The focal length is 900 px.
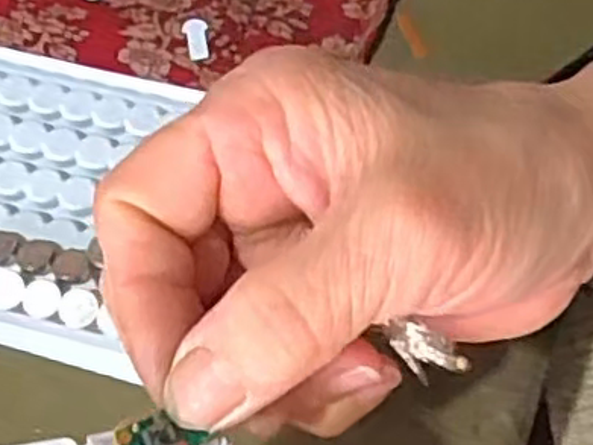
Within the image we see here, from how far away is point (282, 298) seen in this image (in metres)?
0.166

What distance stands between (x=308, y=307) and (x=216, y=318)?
0.020 metres

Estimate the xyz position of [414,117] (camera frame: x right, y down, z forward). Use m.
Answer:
(0.023, -0.021, 0.179)

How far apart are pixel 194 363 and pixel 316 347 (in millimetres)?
25

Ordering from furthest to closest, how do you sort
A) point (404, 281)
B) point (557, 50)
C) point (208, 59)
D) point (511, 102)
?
1. point (557, 50)
2. point (208, 59)
3. point (511, 102)
4. point (404, 281)

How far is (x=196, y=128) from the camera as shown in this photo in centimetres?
18.3

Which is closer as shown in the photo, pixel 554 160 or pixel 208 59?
pixel 554 160

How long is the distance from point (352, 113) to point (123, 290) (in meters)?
0.058

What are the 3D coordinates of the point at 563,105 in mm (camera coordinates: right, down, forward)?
(57, -25, 194)

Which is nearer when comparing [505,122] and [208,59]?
[505,122]

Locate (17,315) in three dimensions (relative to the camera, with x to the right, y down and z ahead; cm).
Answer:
(-8.3, 2.7, 26.4)

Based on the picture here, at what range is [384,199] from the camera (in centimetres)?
16.6

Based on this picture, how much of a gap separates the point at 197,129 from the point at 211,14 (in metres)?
0.174

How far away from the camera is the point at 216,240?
203 millimetres

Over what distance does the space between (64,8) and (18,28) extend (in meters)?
0.020

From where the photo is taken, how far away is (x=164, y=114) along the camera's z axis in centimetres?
30.4

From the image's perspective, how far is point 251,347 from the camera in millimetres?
168

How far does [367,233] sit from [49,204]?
153 mm

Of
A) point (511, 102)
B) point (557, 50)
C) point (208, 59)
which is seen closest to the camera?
point (511, 102)

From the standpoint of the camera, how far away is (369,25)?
13.82 inches

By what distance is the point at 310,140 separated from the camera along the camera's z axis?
18.0cm

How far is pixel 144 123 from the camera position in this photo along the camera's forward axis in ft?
0.986
